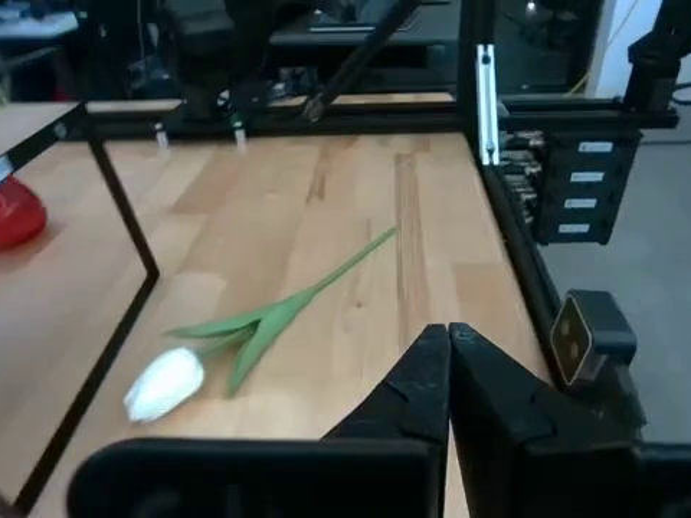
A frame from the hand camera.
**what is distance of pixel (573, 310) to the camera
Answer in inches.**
10.2 in.

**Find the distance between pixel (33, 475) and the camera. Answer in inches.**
10.6 in.

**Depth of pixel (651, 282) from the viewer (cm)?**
156.0 cm.

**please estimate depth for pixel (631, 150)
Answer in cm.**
60.5 cm.

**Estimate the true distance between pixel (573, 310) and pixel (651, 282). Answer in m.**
1.618 m.

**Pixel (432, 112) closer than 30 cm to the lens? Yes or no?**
No.

